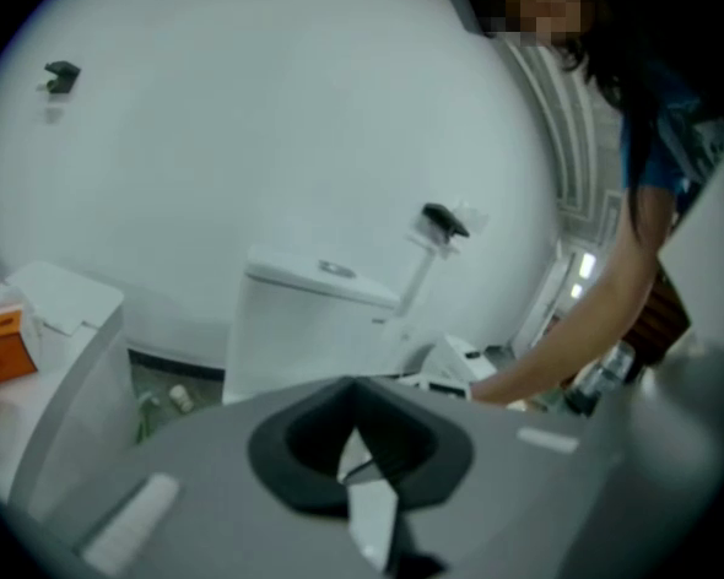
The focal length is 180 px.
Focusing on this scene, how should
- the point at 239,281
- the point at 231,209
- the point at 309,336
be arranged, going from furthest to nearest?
the point at 239,281
the point at 231,209
the point at 309,336

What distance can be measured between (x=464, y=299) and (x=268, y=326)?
133.4 cm

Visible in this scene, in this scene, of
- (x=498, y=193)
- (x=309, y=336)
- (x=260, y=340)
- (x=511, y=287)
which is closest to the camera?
(x=260, y=340)

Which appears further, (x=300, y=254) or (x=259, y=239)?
(x=300, y=254)

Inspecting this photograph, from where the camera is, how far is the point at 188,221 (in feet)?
1.40

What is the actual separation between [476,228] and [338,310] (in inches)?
30.85

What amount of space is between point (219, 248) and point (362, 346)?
552 mm

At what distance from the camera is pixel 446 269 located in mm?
1029

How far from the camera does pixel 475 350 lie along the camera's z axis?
1.12 metres

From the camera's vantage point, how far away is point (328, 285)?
13.32 inches

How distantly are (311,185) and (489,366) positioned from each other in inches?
53.91

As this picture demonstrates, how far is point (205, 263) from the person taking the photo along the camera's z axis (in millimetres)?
501

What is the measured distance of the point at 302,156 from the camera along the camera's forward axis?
504mm

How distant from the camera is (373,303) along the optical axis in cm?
41.8

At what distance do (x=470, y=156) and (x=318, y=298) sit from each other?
107.6 cm

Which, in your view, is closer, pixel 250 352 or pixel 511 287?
pixel 250 352

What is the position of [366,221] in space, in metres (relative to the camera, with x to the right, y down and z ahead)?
(0.018, -0.268, 0.699)

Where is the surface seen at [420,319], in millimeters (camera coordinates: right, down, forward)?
(360, 186, 1114)

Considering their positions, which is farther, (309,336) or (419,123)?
(419,123)

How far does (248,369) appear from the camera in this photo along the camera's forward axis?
33.3 centimetres

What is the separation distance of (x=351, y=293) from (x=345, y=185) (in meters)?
0.45

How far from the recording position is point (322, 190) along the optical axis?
580mm

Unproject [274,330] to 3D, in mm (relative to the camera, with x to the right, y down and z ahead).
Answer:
(-165, 79, 324)
